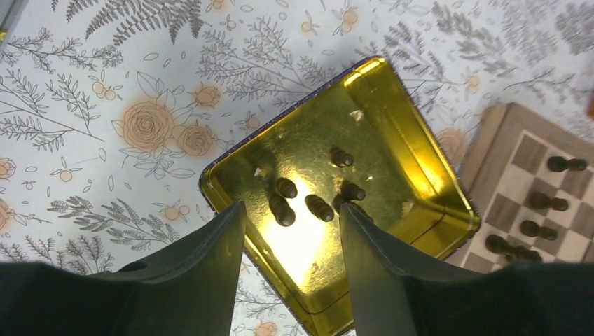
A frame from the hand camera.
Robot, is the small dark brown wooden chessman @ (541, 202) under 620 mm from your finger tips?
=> Yes
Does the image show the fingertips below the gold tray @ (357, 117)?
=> Yes
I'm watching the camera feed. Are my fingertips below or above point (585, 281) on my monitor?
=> Above
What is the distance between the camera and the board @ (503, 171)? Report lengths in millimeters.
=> ~279 mm
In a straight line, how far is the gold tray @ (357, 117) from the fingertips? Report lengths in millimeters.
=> ~152 mm
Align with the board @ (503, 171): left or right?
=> Right
